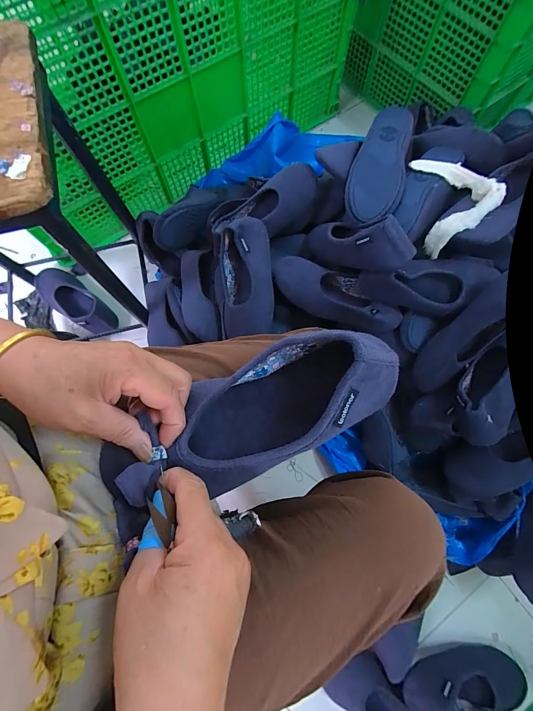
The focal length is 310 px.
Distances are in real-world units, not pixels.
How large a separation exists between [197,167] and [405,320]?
751 millimetres

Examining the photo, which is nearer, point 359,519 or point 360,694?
point 359,519

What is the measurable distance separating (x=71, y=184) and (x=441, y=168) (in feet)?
2.61

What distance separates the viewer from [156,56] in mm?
637

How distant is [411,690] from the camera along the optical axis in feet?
1.85

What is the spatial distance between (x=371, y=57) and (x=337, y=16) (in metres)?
0.21

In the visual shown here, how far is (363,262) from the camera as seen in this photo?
541mm

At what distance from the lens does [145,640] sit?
6.09 inches

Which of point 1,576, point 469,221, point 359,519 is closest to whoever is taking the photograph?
point 1,576

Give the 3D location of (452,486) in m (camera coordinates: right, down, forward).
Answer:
(0.357, 0.251, 0.602)

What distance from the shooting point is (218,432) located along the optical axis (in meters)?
0.27

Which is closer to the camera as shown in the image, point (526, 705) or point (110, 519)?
point (110, 519)

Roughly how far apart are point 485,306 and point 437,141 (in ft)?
1.16

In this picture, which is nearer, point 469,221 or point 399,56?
point 469,221

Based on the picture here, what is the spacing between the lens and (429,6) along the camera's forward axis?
781mm

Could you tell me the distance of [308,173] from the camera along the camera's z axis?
0.62 m

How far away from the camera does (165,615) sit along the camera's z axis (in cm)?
15.9

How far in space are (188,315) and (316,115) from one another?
0.86 m

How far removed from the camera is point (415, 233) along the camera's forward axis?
1.874 ft

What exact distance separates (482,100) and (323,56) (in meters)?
0.44

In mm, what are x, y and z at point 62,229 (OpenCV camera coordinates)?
(-266, -164, 408)

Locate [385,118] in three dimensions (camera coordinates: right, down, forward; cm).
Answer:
(22.8, -45.6, 60.3)

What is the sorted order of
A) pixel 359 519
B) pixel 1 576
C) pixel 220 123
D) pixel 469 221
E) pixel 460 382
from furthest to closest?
pixel 220 123
pixel 460 382
pixel 469 221
pixel 359 519
pixel 1 576
